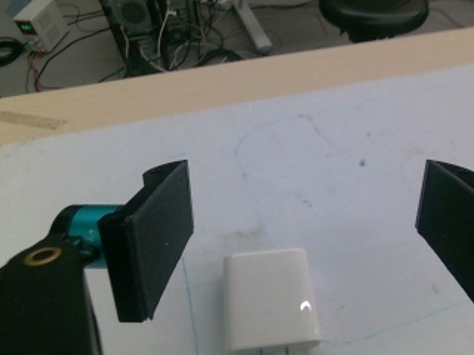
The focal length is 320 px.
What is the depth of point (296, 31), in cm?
164.4
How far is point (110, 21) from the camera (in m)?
1.22
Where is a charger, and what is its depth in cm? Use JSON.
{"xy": [270, 306], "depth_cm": 15.8}
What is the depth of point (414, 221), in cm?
22.2
